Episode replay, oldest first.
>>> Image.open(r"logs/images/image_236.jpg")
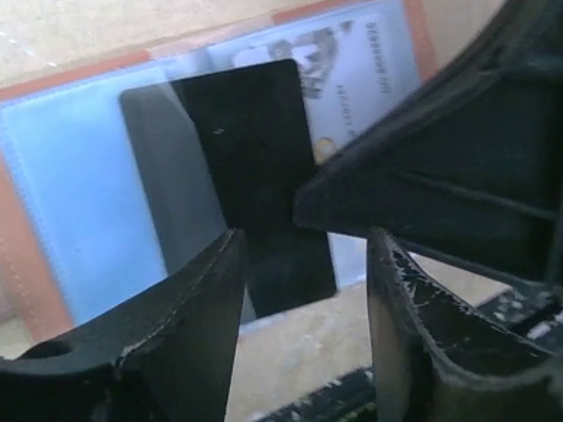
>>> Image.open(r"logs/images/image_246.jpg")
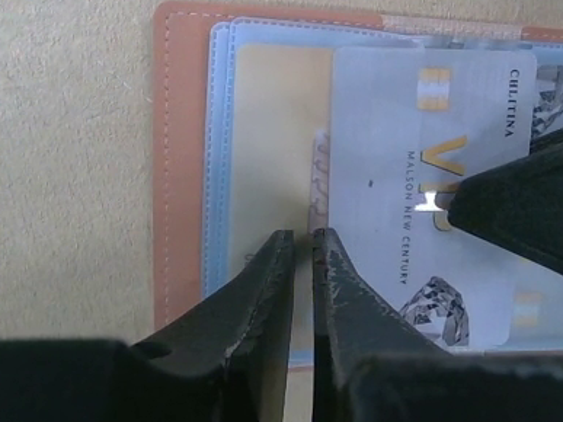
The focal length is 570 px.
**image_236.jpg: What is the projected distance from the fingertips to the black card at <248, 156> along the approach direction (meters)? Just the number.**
0.036

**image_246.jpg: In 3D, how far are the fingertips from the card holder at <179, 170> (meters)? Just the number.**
0.038

